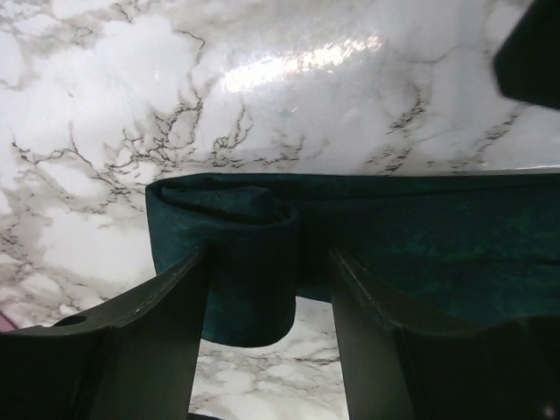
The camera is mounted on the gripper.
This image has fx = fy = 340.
Query: fingertips—the green cloth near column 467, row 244 distance, in centimeters? Answer in JSON.
Result: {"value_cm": 8.5}
